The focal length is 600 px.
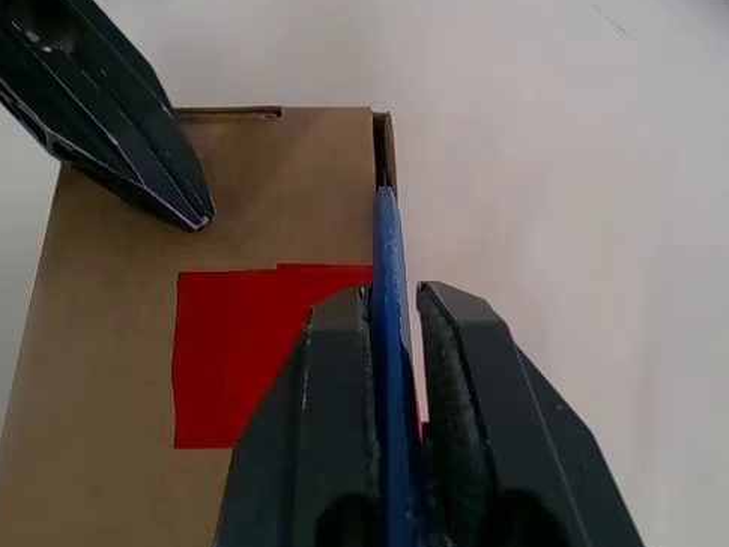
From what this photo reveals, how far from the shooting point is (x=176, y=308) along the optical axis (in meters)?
0.141

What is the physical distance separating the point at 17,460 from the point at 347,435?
96 mm

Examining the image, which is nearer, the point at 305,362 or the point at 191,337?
the point at 305,362

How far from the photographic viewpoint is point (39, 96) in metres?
0.134

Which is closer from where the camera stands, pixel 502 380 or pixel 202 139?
pixel 502 380

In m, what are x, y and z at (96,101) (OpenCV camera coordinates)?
(-0.063, -0.041, 0.138)

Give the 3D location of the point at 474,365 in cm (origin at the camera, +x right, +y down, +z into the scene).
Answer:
(1.3, 1.1, 6.9)

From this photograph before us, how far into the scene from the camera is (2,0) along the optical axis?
13.8cm

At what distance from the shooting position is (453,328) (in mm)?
76

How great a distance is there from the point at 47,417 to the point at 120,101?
7.5 cm

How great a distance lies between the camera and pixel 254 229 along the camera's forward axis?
152mm

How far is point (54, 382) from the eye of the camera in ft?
0.432

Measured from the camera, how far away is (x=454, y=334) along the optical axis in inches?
2.95

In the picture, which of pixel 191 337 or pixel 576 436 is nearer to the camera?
pixel 576 436

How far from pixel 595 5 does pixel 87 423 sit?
11.40 inches

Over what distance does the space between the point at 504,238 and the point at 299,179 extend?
0.343ft

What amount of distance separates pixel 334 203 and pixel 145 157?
0.048 m

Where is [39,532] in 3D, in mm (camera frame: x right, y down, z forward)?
(-64, 51, 117)

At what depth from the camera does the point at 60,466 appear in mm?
123

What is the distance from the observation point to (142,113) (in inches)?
5.67

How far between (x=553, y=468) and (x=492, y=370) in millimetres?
13
